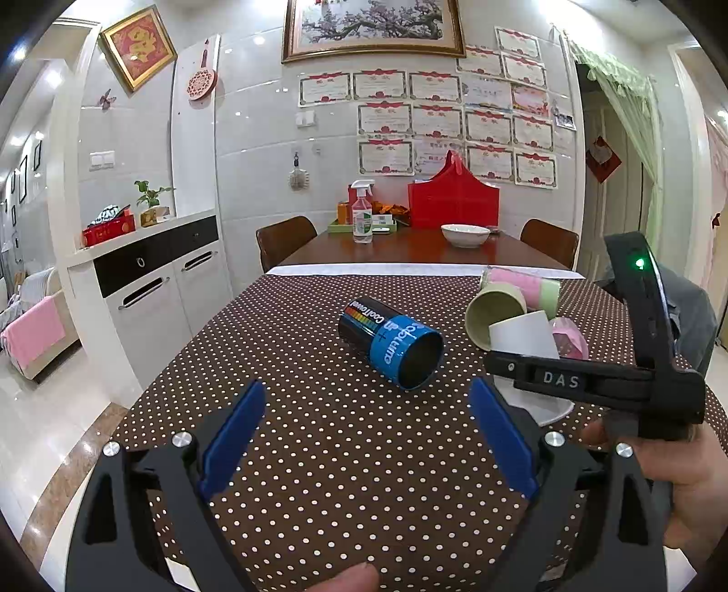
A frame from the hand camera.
Panning which way, left or right, would carry the white cup out of view before it ever reaches the centre?
Answer: left
After spinning the image a half circle, would the white cup lie right or left of centre?
Answer: left
